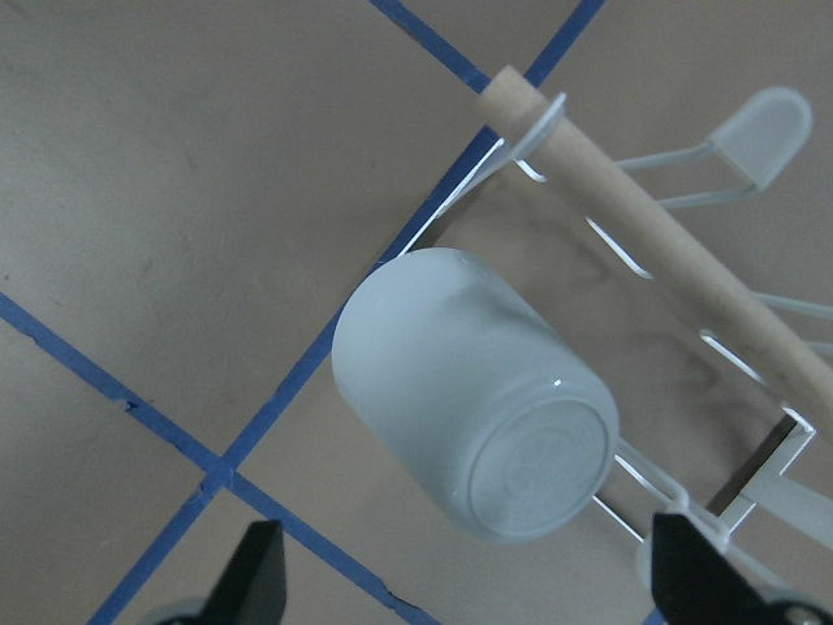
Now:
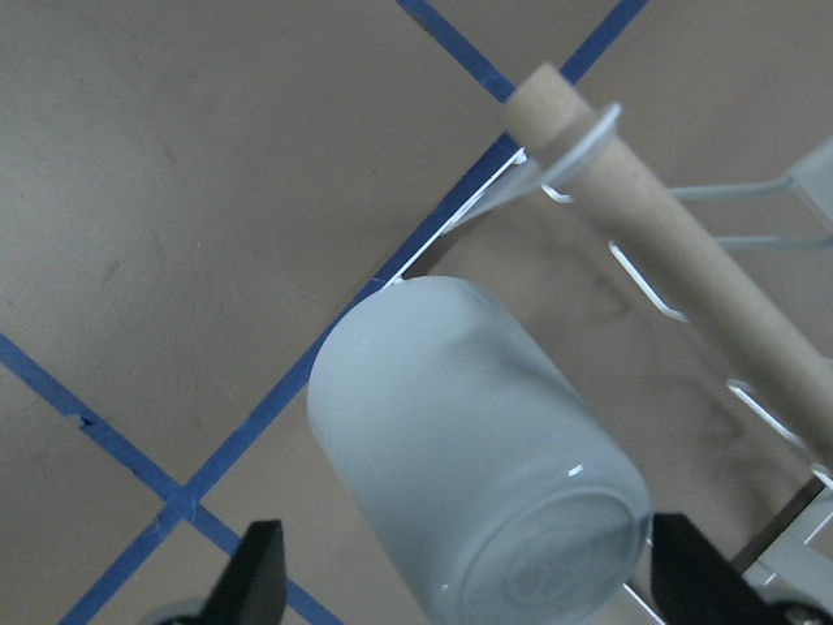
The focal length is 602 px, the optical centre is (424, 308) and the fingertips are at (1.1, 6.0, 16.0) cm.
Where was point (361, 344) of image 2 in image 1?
[376, 307]
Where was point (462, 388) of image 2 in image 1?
[460, 331]
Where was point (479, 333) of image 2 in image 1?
[473, 288]
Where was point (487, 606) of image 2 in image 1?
[490, 497]
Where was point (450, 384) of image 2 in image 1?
[451, 329]
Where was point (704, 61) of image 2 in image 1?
[660, 49]
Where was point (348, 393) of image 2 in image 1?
[367, 347]
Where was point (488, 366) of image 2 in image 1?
[481, 313]
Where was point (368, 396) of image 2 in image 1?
[386, 347]
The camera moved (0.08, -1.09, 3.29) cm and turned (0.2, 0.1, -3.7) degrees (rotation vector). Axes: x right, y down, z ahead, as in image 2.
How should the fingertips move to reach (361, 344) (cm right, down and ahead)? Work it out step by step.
Same point in image 1: (376, 307)
Lens distortion: small
With the camera's turn undone = (376, 307) rotated by (-0.2, -0.1, 3.7) degrees = (375, 306)
Disparity in y = 306 - 344 = -38 px
Pixels from centre = 306 - 308 = -2 px
Depth = (focal length * move down - pixels from centre * move ahead) / disparity = (602 * (-1.09) - (-2) * 3.29) / (-38) = (-656.18 - (-6.58)) / (-38) = -649.6 / (-38) = 17.1 cm
Right of the camera = (x - centre x) * depth / focal length = (361 - 424) * 17.1 / 602 = -1.8 cm
Down from the camera = (y - centre y) * depth / focal length = (344 - 308) * 17.1 / 602 = 1.0 cm
From the fingertips = (right, down, depth) - fingertips = (-1.8, 1.0, 17.1) - (1.1, 6.0, 16.0) = (-2.9, -5.0, 1.1) cm
Between the fingers? no
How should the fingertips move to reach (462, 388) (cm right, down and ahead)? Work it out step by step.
Same point in image 1: (460, 331)
Lens distortion: small
With the camera's turn undone = (460, 331) rotated by (-0.2, -0.1, 3.7) degrees = (457, 335)
Disparity in y = 335 - 388 = -53 px
Pixels from centre = 335 - 308 = 27 px
Depth = (focal length * move down - pixels from centre * move ahead) / disparity = (602 * (-1.09) - 27 * 3.29) / (-53) = (-656.18 - 88.83) / (-53) = -745.01 / (-53) = 14.1 cm
Right of the camera = (x - centre x) * depth / focal length = (462 - 424) * 14.1 / 602 = 0.9 cm
Down from the camera = (y - centre y) * depth / focal length = (388 - 308) * 14.1 / 602 = 1.9 cm
From the fingertips = (right, down, depth) - fingertips = (0.9, 1.9, 14.1) - (1.1, 6.0, 16.0) = (-0.2, -4.1, -1.9) cm
Between the fingers? no
